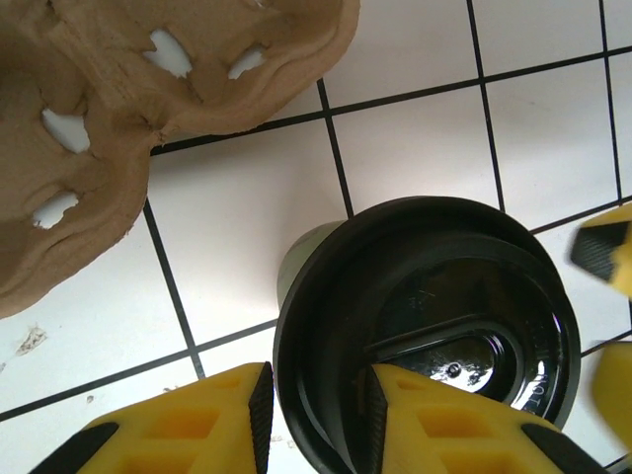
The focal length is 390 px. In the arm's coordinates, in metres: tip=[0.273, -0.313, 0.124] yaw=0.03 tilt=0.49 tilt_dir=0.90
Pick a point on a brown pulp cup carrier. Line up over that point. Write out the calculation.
Brown pulp cup carrier: pixel (73, 59)
Spot straight below the gripper: (319, 381)
Gap right in the picture: about -0.065 m
Gap up in the picture: about 0.093 m
Picture right, in the arm's axes = (cos(yaw), sin(yaw)) = (cos(0.03), sin(0.03)) = (1.000, 0.030)
Picture up, in the arm's axes = (-sin(yaw), cos(yaw)) = (-0.030, 1.000)
Move = gap right * picture right + gap up * picture up = -0.065 * (1.000, 0.030) + 0.093 * (-0.030, 1.000) = (-0.068, 0.091) m
Target = tip + move = (0.273, -0.313) + (-0.068, 0.091) = (0.205, -0.222) m
Length of the move = sqrt((-0.068)^2 + 0.091^2) = 0.114 m
Already lined up (within 0.02 m)? 0.114 >= 0.02, so no
